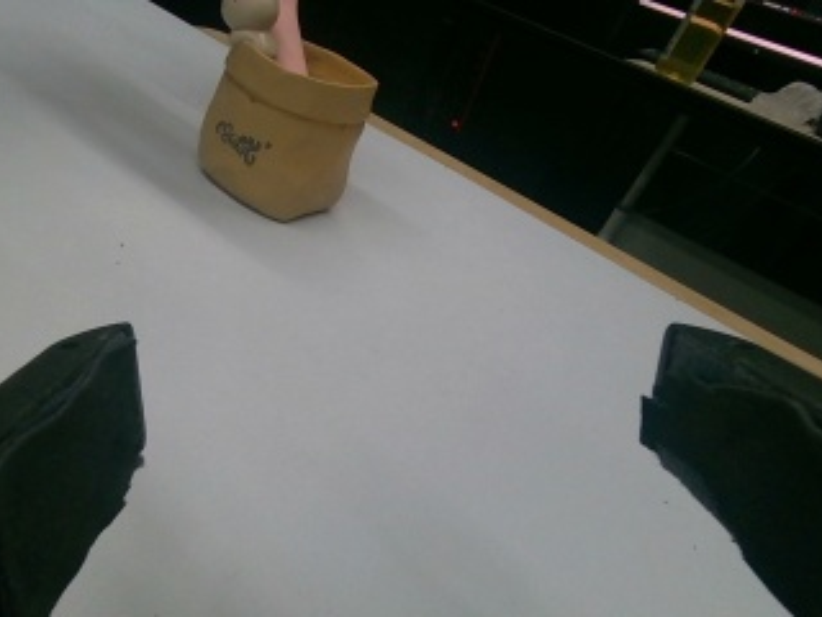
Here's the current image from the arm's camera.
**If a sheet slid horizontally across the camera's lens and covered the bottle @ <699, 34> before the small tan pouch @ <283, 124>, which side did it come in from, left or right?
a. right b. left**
a

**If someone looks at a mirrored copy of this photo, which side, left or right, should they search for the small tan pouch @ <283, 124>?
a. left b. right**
b

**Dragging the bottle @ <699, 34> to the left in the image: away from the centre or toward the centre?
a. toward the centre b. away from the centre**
a

